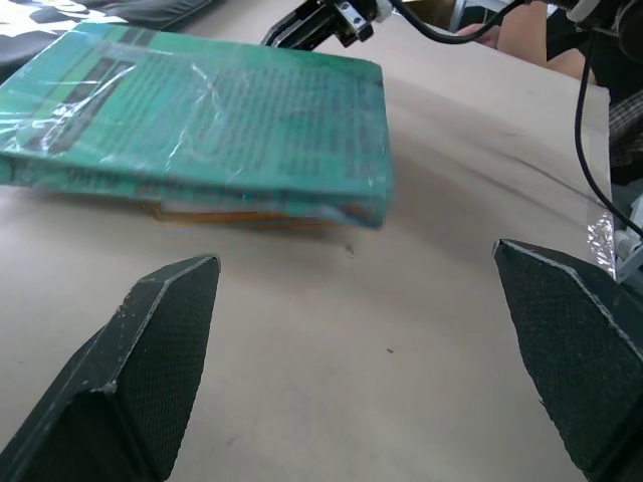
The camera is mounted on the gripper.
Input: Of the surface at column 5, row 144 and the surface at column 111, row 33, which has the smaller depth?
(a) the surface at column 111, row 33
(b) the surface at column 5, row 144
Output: (b) the surface at column 5, row 144
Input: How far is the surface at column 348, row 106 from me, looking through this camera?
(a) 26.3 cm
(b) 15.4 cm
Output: (a) 26.3 cm
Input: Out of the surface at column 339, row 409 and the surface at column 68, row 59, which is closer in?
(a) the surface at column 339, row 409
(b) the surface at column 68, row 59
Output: (a) the surface at column 339, row 409
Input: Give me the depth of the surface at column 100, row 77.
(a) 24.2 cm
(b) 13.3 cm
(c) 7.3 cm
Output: (a) 24.2 cm
